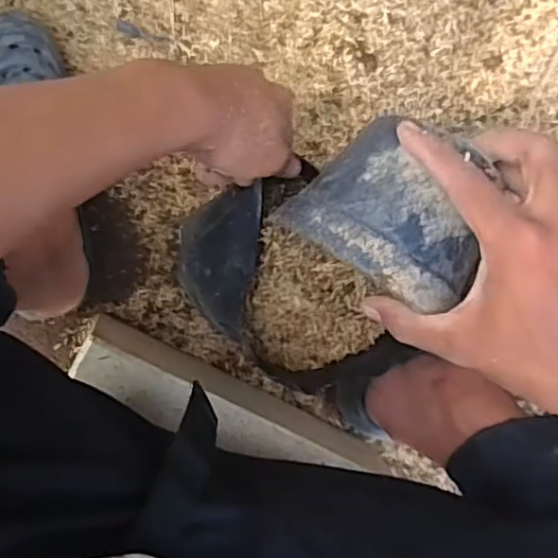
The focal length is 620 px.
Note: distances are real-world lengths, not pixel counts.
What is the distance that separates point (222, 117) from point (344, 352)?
250mm

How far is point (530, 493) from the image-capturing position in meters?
0.487

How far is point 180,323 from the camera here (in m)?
0.606

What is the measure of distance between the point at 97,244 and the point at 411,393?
1.041ft

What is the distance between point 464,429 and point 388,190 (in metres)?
0.252

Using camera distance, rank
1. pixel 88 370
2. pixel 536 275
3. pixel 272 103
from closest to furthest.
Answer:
pixel 536 275 < pixel 272 103 < pixel 88 370

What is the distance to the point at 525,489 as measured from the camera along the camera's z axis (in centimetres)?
49.1

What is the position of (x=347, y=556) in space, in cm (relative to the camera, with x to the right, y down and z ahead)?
(3.3, 15.0, 36.8)

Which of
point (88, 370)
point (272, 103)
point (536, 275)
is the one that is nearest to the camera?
point (536, 275)

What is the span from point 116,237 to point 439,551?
0.369 meters

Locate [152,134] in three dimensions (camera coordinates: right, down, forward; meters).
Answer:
(-0.063, -0.072, 0.292)

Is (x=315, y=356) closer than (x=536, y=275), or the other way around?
(x=536, y=275)

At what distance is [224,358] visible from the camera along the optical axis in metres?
0.616

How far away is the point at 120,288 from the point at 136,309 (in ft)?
0.084

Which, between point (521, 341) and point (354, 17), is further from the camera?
point (354, 17)

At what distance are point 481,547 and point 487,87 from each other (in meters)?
0.368

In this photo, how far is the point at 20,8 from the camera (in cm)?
51.9

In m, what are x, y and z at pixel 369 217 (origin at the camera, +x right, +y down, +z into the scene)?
(0.048, -0.038, 0.367)

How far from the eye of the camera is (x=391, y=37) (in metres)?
0.521

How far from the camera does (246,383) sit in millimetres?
617

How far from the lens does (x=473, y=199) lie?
1.117 feet

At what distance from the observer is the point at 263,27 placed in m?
0.536
